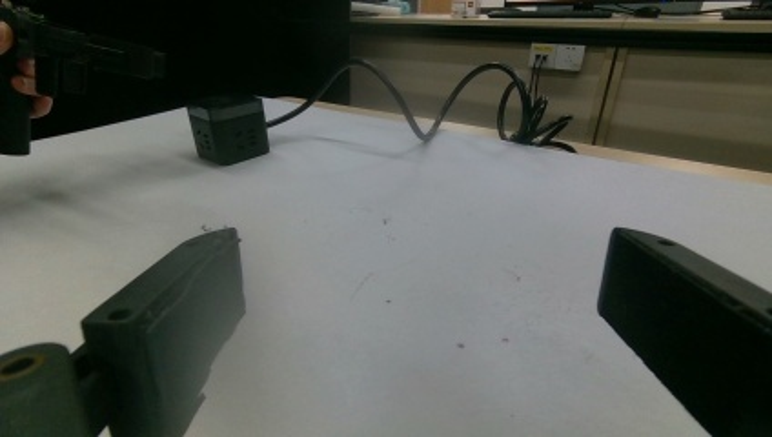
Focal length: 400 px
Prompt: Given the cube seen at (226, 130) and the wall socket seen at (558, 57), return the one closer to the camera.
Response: The cube is closer.

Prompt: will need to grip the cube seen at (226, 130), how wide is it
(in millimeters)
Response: Looks like 73 mm.

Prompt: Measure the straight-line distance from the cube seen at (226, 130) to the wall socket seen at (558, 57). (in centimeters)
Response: Roughly 128.5 cm in a straight line.

